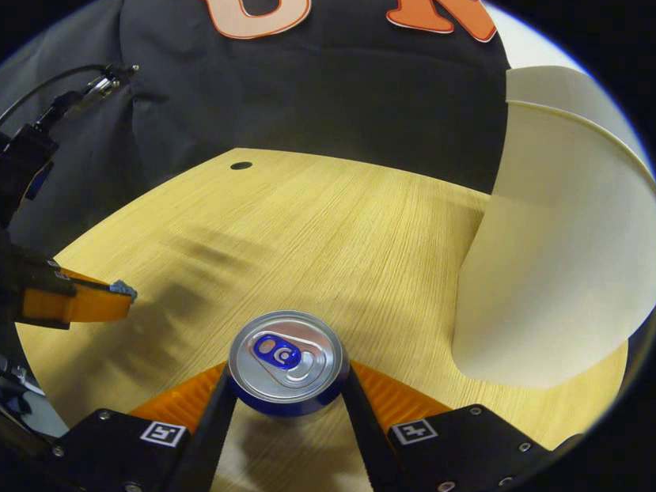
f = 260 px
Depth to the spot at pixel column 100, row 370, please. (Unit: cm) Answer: 16
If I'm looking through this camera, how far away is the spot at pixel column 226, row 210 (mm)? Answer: 422
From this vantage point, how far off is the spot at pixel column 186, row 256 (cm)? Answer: 33
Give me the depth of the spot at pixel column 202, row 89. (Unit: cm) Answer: 51
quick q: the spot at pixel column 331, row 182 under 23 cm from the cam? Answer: no
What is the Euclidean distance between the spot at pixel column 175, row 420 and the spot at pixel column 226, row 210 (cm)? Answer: 41
